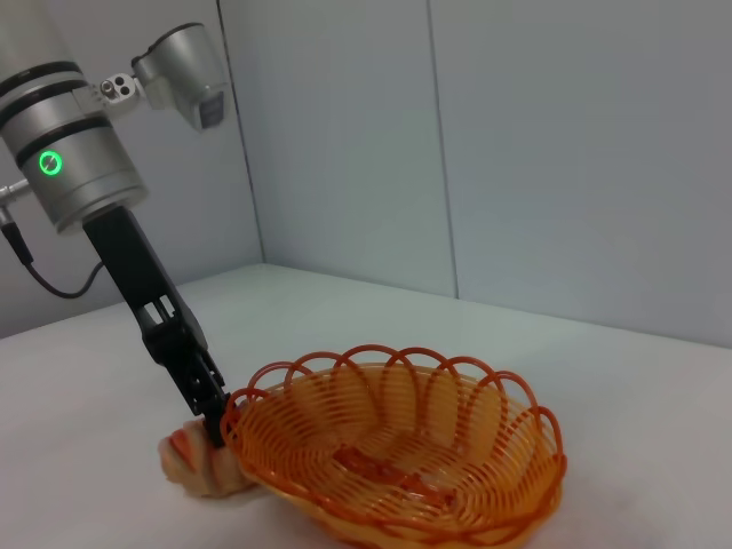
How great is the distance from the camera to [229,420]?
39.0cm

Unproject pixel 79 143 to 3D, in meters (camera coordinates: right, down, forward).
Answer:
(-0.146, -0.066, 0.348)

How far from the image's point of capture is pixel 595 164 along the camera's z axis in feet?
1.790

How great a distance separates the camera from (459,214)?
0.682 m

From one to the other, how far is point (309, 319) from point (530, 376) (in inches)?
11.04

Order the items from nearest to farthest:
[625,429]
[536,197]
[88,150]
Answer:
[88,150] → [625,429] → [536,197]

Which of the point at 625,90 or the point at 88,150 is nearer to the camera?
the point at 88,150

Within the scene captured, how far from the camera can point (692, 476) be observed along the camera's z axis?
0.367 meters

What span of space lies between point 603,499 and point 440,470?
84 mm

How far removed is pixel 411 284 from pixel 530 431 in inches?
16.90

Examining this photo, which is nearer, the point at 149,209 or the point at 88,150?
the point at 88,150

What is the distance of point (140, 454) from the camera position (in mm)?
478

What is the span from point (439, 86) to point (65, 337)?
49.5 cm

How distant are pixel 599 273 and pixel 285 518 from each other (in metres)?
0.333

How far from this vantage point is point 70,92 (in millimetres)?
348

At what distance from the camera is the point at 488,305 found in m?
0.687

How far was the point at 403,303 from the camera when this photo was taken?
73.7 centimetres

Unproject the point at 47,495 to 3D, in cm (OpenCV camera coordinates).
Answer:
(-20.5, 13.8, 44.0)

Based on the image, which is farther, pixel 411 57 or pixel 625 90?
pixel 411 57

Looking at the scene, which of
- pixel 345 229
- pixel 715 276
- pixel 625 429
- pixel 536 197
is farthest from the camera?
pixel 345 229

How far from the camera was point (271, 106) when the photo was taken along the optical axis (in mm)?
901

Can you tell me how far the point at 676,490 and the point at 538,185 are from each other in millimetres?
302

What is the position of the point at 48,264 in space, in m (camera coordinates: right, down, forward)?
(-0.395, -0.014, 0.850)
